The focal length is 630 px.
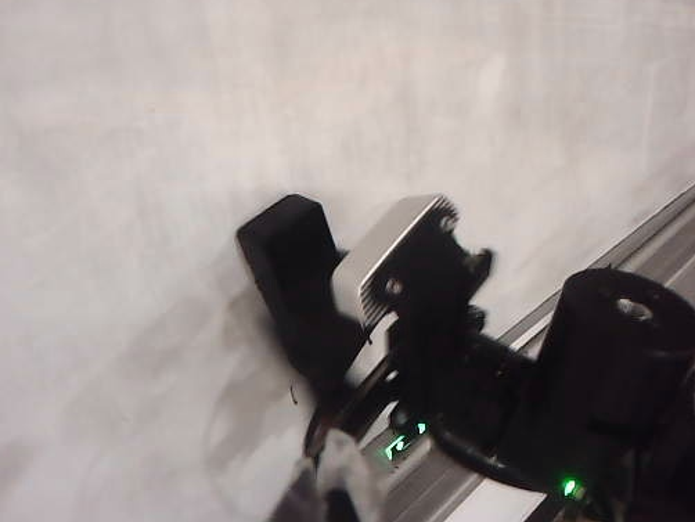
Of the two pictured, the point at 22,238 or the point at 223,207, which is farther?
the point at 223,207

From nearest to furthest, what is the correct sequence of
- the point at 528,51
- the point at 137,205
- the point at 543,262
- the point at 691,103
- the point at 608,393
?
the point at 608,393, the point at 137,205, the point at 528,51, the point at 543,262, the point at 691,103

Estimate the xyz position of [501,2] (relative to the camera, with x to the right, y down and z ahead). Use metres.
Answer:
(0.115, -0.193, 0.458)

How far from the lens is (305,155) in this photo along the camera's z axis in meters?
0.38

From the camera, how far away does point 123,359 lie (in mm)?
347

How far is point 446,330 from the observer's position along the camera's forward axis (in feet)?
1.05

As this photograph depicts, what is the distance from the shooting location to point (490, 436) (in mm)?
314

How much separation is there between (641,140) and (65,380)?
61.4 cm

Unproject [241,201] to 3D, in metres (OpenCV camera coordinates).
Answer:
(-0.061, -0.035, 0.365)

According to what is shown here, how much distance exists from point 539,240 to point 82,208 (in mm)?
424

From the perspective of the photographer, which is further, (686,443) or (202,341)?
(202,341)

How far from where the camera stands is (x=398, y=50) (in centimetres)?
40.6

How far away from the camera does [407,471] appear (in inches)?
21.04

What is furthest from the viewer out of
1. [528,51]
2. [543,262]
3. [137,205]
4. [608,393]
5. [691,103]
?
[691,103]

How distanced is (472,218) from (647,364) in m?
0.27

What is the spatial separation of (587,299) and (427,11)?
233 millimetres

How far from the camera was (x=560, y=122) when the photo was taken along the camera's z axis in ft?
1.83

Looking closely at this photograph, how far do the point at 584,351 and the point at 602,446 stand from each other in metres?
0.05

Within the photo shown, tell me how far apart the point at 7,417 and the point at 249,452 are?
0.16 metres

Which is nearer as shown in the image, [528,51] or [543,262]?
[528,51]

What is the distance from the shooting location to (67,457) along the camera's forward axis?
13.51 inches

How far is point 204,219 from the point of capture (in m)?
0.35

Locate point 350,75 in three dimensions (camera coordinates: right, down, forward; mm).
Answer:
(2, -116, 388)
